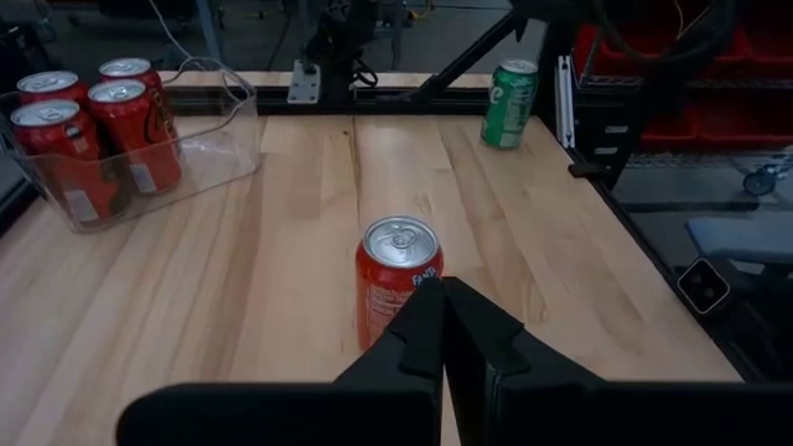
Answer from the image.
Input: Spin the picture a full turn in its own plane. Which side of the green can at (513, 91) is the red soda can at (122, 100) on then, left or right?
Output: left
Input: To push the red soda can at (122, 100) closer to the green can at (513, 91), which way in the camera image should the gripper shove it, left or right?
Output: right
